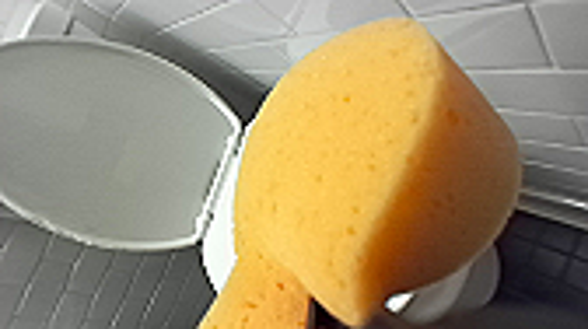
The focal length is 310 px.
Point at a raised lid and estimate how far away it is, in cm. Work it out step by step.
Location: (96, 141)
Opposite edges: (120, 47), (120, 246)
Apparent span = 246 - 47 = 199 px
Actual span ≈ 37.2 cm
Distance = focal length * actual span / apparent span = 310 * 37.2 / 199 = 57.9 cm
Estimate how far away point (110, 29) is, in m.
0.719
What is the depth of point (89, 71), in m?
0.547
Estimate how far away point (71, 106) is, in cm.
53.9
